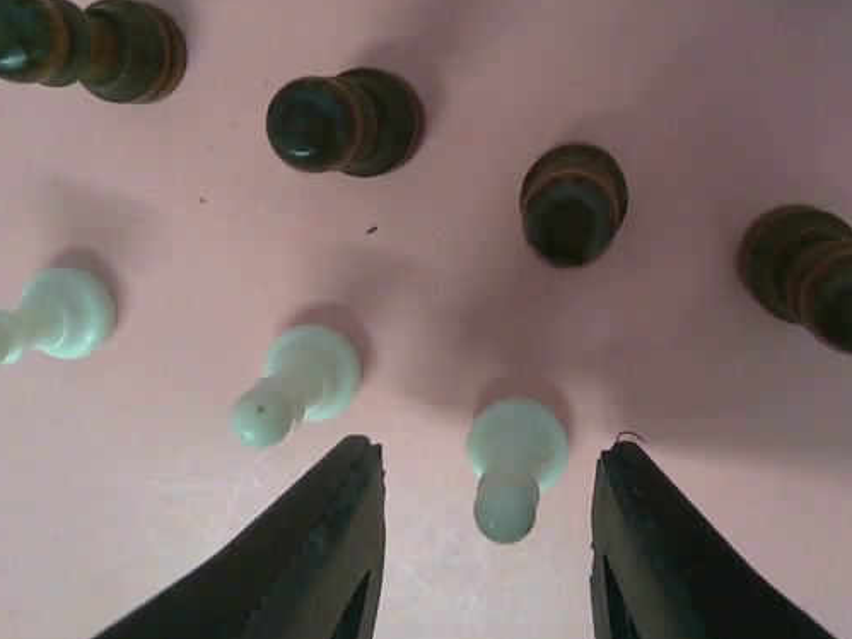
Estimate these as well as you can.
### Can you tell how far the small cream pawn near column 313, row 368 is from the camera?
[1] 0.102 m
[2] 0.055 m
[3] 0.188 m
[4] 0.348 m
1

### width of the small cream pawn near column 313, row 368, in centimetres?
1.3 cm

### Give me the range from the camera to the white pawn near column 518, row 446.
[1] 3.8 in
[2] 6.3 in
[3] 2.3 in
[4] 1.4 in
1

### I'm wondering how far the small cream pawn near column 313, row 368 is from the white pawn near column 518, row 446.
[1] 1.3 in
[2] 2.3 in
1

